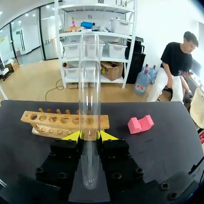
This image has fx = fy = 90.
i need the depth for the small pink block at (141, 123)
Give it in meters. 0.288 meters
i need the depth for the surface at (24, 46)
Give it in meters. 2.160 meters
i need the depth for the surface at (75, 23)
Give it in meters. 1.092 meters
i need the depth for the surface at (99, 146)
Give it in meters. 0.085 meters
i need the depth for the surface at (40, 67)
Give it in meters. 2.222 meters
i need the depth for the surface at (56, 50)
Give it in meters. 2.591 meters
